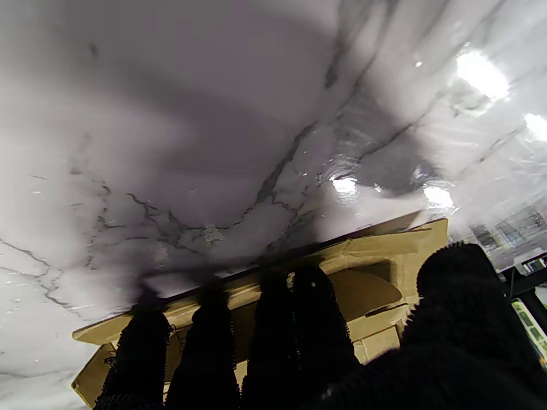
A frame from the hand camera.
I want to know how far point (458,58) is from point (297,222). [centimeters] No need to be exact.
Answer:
About 7 cm
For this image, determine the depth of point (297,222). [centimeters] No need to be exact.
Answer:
About 12 cm
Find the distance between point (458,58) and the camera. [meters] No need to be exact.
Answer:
About 0.08 m
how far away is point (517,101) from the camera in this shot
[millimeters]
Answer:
About 102 mm
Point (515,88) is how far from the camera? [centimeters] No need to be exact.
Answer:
About 9 cm
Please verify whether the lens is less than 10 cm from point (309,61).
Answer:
Yes
